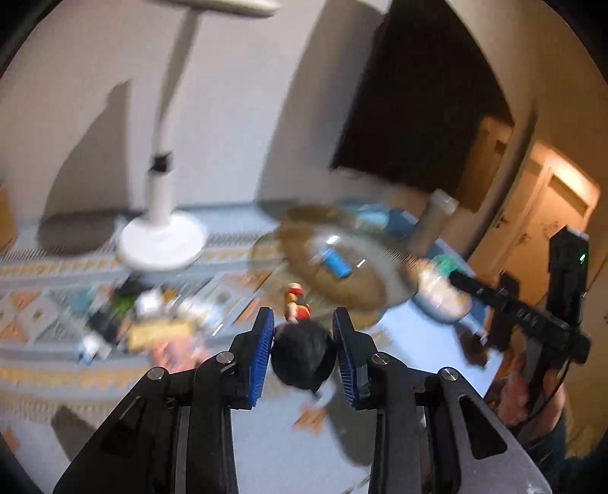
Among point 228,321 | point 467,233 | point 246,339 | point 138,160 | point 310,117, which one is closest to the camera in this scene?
point 246,339

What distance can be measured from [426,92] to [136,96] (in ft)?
1.878

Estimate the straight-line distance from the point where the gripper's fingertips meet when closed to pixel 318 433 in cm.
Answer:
17.1

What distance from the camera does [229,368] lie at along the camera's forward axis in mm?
73

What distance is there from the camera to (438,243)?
548 mm

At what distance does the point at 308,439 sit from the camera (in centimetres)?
18.8

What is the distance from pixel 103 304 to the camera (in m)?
0.221

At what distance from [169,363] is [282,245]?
21.9cm

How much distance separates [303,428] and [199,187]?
43.9 centimetres

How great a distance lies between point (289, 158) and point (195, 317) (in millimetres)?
371

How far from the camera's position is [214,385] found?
63 mm

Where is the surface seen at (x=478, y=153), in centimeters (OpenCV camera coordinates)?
(64.2, -36.4, 60.7)

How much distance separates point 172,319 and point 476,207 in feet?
3.944

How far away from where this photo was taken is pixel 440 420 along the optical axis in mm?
49

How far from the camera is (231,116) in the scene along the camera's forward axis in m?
0.359

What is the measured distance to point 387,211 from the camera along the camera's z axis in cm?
61.2

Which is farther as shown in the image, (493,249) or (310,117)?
(493,249)

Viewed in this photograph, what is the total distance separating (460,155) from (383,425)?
2.606ft

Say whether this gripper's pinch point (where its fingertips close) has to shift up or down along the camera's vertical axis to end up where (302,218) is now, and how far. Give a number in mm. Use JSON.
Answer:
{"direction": "up", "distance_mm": 102}

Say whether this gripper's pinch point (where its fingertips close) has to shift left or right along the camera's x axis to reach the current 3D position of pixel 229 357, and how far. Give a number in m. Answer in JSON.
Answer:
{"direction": "left", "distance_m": 0.026}

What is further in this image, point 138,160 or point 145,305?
point 138,160

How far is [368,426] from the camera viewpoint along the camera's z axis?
21.1 centimetres

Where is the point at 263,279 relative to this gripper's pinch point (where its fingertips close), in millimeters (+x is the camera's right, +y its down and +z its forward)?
(-59, 6, 233)

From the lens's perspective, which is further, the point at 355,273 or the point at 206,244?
the point at 355,273

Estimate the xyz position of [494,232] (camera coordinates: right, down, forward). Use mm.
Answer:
(1474, -161, 1329)

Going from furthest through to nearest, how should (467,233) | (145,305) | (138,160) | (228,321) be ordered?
(467,233), (138,160), (228,321), (145,305)

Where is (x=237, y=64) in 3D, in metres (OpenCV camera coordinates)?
(-0.110, -0.327, 0.295)
